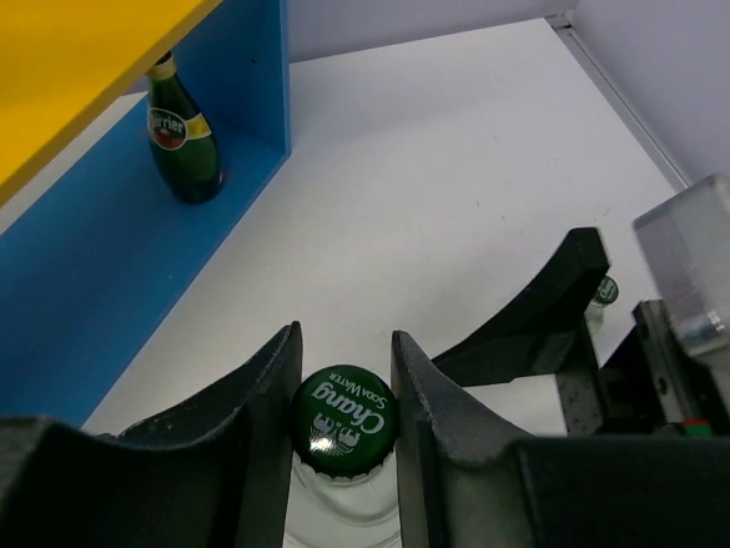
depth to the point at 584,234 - 184 millimeters
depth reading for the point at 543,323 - 208 millimeters
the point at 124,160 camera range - 589 millimeters
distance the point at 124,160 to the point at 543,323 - 552 millimeters
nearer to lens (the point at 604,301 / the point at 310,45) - the point at 604,301
